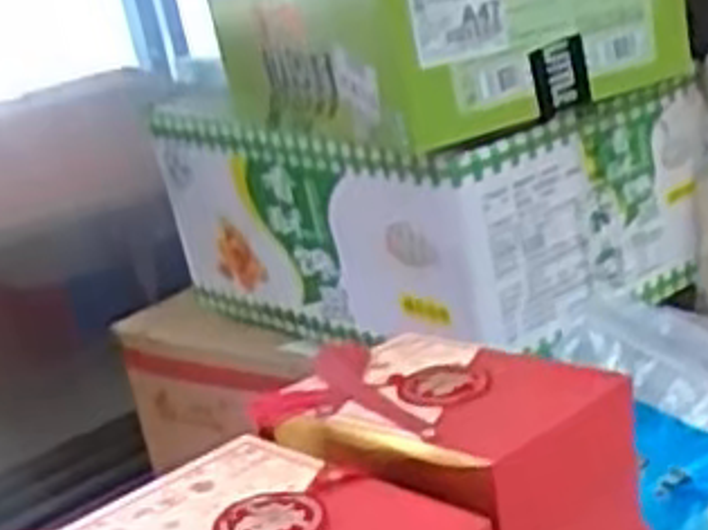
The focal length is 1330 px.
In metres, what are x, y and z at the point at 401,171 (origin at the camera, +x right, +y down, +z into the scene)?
(0.036, -0.069, 1.004)

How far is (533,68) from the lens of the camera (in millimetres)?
971

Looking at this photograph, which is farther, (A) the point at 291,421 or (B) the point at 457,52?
(B) the point at 457,52

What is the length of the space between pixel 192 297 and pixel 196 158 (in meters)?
0.145

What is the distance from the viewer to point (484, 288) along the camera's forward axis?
3.337 ft

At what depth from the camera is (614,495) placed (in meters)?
0.754

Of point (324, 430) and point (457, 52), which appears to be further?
point (457, 52)

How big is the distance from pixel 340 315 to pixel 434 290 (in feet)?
0.364

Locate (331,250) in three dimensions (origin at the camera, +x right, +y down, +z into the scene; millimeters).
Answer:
(-17, -12, 1140)

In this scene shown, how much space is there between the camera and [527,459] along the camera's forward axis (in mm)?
687

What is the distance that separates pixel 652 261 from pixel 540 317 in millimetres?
141

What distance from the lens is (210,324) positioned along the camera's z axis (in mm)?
1264

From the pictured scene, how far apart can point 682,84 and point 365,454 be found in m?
0.494

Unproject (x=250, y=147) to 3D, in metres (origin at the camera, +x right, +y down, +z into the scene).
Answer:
(-0.081, -0.095, 1.135)

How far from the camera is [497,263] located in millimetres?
1009

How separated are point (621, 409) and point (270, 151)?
46.1 centimetres

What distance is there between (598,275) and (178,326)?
0.410 meters

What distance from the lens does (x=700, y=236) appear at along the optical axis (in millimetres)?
1117

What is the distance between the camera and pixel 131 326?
50.32 inches

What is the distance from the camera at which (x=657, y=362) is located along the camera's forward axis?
990 millimetres
